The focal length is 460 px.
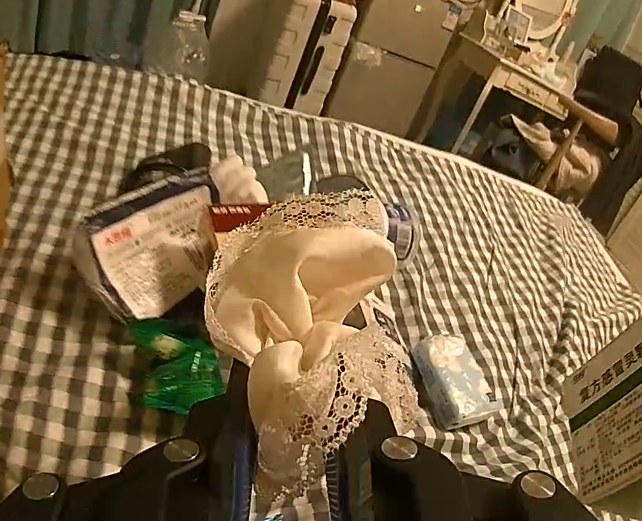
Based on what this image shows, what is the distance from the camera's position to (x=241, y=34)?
71.82 inches

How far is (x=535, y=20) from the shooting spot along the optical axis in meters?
1.88

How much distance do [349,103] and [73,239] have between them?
1647 millimetres

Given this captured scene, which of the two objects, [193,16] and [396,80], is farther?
[396,80]

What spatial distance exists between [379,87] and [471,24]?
2.069 ft

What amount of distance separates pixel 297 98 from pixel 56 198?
1488mm

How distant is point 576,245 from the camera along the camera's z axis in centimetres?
61.1

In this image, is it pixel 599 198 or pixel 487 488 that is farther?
pixel 599 198

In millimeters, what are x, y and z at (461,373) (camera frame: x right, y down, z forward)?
(107, 85, 328)

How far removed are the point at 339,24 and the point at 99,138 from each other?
1381 mm

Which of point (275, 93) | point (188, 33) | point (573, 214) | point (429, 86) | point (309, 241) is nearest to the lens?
point (309, 241)

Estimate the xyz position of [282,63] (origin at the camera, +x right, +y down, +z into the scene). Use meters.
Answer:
(-0.135, -0.727, 1.586)

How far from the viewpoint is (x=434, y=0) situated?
154.1 centimetres

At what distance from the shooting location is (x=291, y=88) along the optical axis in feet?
5.49

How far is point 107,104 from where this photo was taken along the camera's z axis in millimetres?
418

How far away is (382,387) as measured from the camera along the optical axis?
0.317ft

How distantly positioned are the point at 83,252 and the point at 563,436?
0.40 m

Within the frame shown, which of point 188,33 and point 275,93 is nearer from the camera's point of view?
point 188,33

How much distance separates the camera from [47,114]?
14.74 inches

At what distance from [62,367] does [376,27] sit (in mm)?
1664

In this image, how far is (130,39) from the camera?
1.75 metres

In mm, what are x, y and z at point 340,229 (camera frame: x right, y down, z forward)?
(4, -7, 103)

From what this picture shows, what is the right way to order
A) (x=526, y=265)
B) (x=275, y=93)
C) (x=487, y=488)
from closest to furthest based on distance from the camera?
(x=487, y=488)
(x=526, y=265)
(x=275, y=93)
